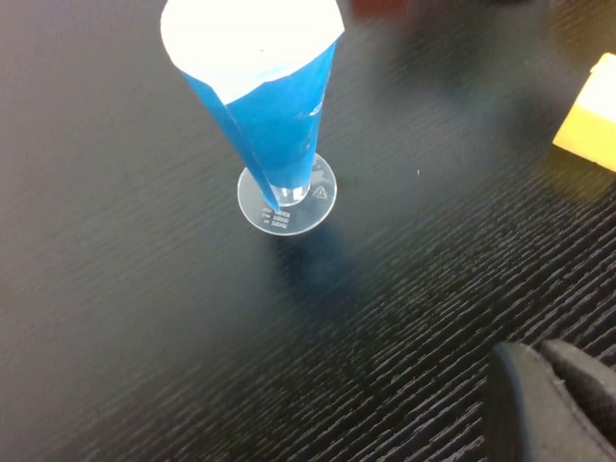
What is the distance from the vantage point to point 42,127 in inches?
13.35

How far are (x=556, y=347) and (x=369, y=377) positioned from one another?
16.8 cm

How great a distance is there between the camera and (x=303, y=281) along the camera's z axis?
29.0 cm

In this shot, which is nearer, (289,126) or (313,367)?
(289,126)

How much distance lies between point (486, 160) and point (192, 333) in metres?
0.18

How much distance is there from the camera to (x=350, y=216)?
0.30m

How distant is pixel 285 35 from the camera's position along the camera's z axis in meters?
0.19

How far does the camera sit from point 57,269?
301 mm

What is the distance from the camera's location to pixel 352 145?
32.1 cm

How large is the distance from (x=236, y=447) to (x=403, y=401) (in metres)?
0.08

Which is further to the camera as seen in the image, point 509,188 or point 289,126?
point 509,188

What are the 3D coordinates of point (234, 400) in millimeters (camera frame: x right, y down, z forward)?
(-34, 75, 267)

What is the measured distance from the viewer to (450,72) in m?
0.34

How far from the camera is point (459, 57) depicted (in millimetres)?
342

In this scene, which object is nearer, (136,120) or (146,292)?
(146,292)

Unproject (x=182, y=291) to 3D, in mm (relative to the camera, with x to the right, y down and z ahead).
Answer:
(-63, 27, 292)

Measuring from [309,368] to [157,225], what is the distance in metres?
0.11

